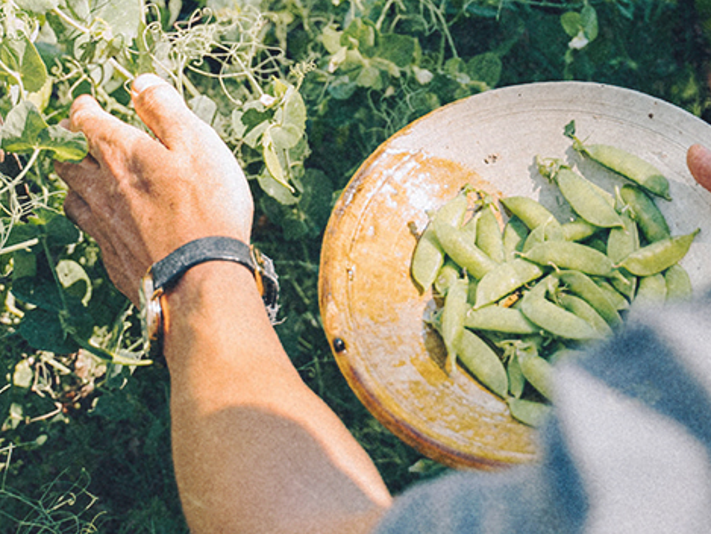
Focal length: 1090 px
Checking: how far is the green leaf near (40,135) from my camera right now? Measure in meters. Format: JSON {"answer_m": 0.604}
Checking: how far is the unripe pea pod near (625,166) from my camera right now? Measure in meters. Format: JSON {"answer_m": 0.725}
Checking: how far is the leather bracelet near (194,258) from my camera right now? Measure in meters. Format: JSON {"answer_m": 0.582}
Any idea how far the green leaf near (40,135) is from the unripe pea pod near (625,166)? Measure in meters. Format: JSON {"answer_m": 0.377}
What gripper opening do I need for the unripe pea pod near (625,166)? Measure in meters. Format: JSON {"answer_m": 0.016}
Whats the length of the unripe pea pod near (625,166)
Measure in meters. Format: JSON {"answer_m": 0.076}
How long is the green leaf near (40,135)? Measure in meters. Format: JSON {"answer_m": 0.049}
